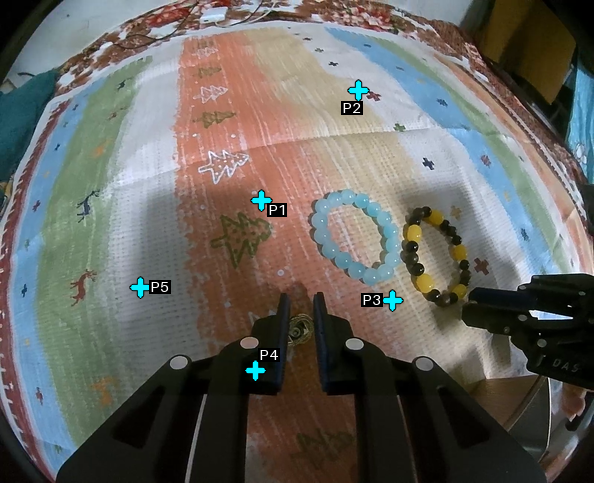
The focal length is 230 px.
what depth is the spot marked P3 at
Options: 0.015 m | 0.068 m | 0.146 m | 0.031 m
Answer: 0.146 m
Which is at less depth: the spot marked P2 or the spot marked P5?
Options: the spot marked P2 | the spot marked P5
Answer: the spot marked P5
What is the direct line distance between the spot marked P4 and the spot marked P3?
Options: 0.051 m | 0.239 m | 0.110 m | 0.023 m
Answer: 0.110 m
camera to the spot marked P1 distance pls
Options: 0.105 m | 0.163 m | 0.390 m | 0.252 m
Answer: 0.163 m
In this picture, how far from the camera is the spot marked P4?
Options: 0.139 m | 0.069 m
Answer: 0.069 m
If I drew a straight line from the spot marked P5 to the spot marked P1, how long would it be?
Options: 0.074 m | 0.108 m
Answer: 0.108 m
